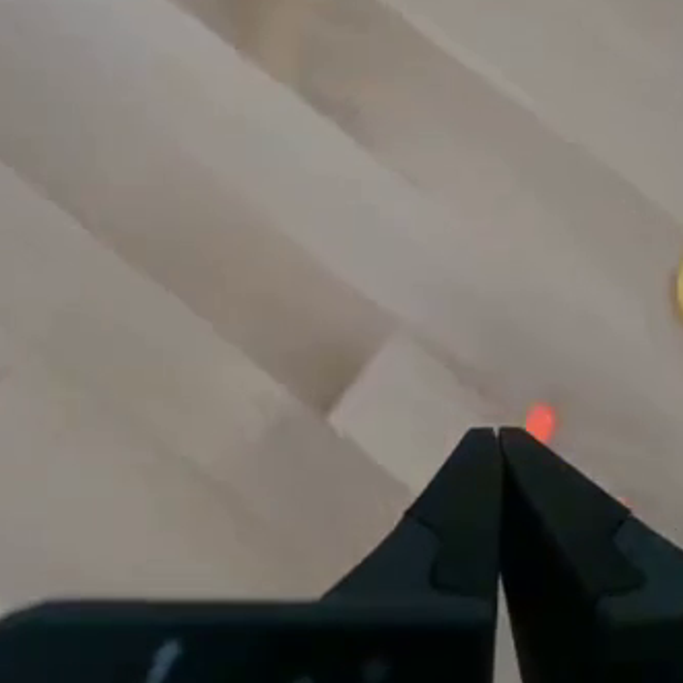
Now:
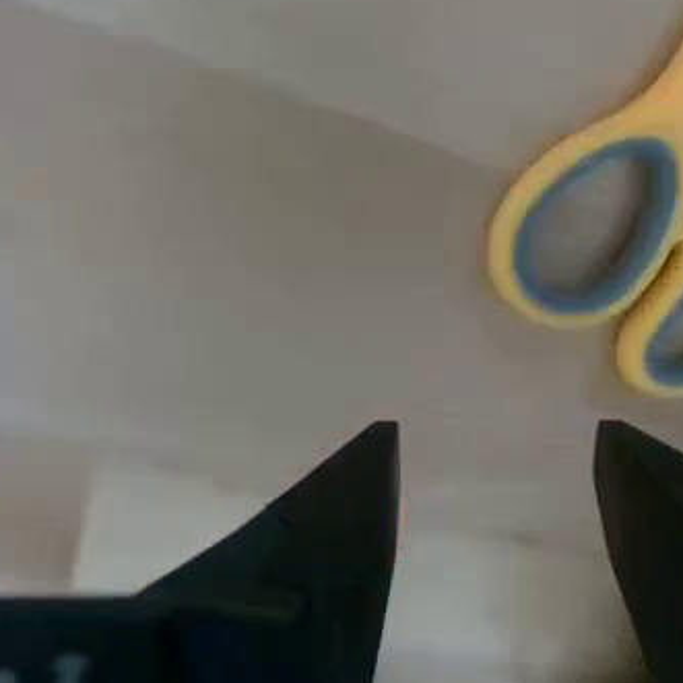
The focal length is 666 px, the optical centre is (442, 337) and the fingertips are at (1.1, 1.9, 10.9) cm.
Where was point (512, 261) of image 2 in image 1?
out of view
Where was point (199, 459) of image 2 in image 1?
[454, 357]
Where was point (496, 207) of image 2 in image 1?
out of view
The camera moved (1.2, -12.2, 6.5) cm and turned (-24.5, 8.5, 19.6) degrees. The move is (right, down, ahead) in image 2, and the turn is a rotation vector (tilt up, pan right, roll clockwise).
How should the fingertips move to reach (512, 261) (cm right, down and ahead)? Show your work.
Match in image 1: out of view, so can't triangulate
Depth by eye ~ 14.8 cm
Right of the camera = (x - centre x) * depth / focal length = (512 - 442) * 14.8 / 666 = 1.6 cm
Down from the camera = (y - centre y) * depth / focal length = (261 - 337) * 14.8 / 666 = -1.7 cm
From the fingertips = (right, down, depth) - fingertips = (1.6, -1.7, 14.8) - (1.1, 1.9, 10.9) = (0.5, -3.6, 3.9) cm
Would closing now pinch that exact spot? no
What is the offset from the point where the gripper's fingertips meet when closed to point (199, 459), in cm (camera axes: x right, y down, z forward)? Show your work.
Match in image 1: (454, 357)
Lens distortion: small
Without the rotation = (454, 357) rotated by (24.5, -8.5, -19.6) degrees = (306, 74)
Shift in y = 74 - 459 = -385 px
Pixels from centre = 74 - 337 = -263 px
Depth = (focal length * move down - pixels from centre * move ahead) / shift = (666 * (-12.2) - (-263) * 6.5) / (-385) = (-8125.2 - (-1709.5)) / (-385) = -6415.7 / (-385) = 16.7 cm
Right of the camera = (x - centre x) * depth / focal length = (199 - 442) * 16.7 / 666 = -6.1 cm
Down from the camera = (y - centre y) * depth / focal length = (459 - 337) * 16.7 / 666 = 3.1 cm
From the fingertips = (right, down, depth) - fingertips = (-6.1, 3.1, 16.7) - (1.1, 1.9, 10.9) = (-7.2, 1.2, 5.8) cm
Would closing now pinch that exact spot? no
